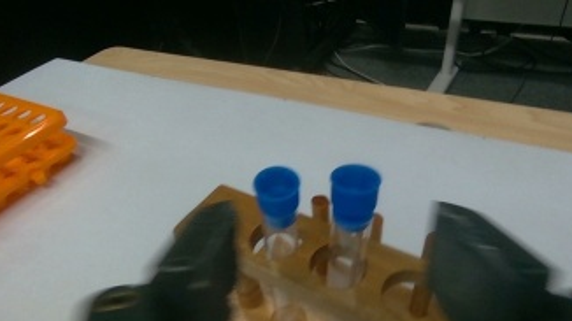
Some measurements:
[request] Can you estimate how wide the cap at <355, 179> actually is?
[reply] 1.4 cm
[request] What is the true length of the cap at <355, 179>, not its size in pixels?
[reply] 2.2 cm
